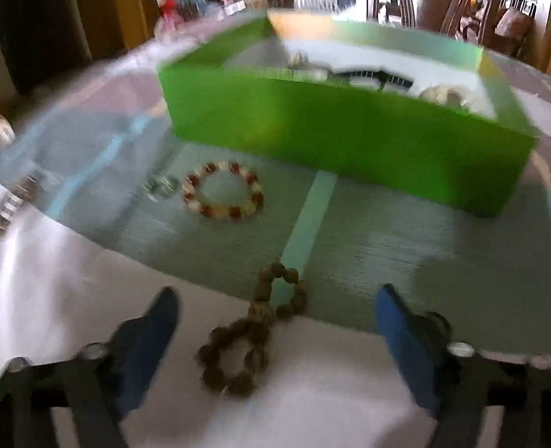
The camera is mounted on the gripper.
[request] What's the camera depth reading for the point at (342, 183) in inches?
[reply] 8.2
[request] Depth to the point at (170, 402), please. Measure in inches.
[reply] 4.8
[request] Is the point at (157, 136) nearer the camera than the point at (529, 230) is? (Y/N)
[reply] N.
